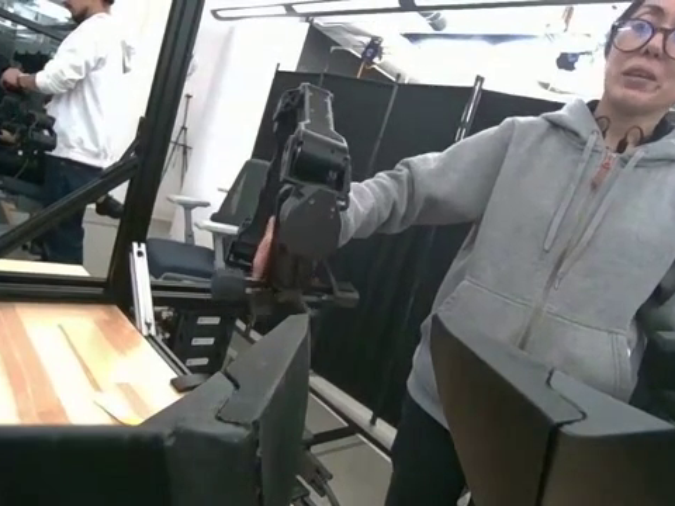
the spot at pixel (498, 273) further than 1 metre from cam
(a) No
(b) Yes
-> a
Which object, the spot at pixel (4, 373) or the spot at pixel (467, 122), has more distance to the camera?
(a) the spot at pixel (4, 373)
(b) the spot at pixel (467, 122)
-> b
Tell me the distance from the viewpoint to the spot at pixel (206, 107).
(a) 4.65 metres
(b) 2.61 metres
-> a
Is the gap between the camera and the spot at pixel (450, 142) smaller than 1.6 metres?
(a) Yes
(b) No
-> b
distance camera the spot at pixel (521, 38)
(a) 3.49 metres
(b) 1.92 metres
(c) 6.36 metres
(d) 1.05 metres
-> a
distance from the spot at pixel (498, 273) to the spot at pixel (206, 107)?
(a) 9.34 metres
(b) 4.55 metres
-> b
What's the z-distance of the spot at pixel (198, 182) from the camera?
(a) 4.65 metres
(b) 3.27 metres
-> a
